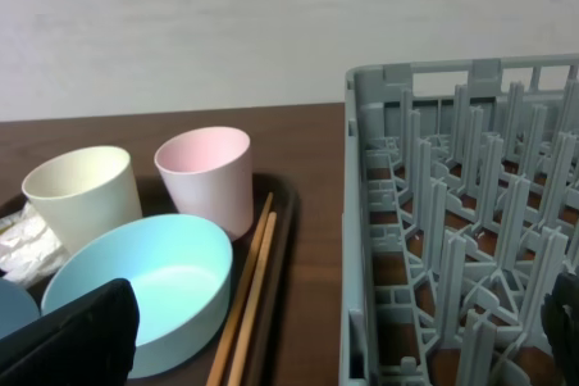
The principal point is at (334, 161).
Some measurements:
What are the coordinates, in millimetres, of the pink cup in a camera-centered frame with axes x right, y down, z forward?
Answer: (-119, -3, 376)
